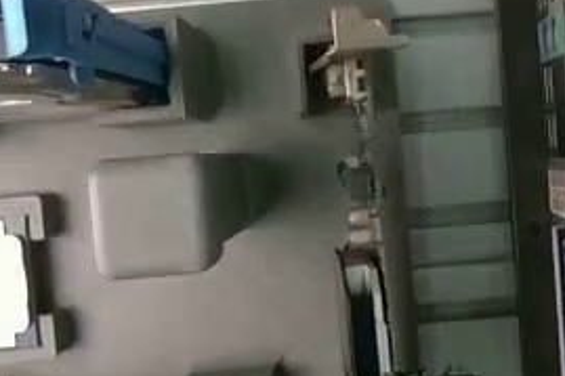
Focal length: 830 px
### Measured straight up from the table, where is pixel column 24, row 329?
Its height is 0.8 in.

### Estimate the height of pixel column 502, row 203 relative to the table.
Its height is 0.0 in.

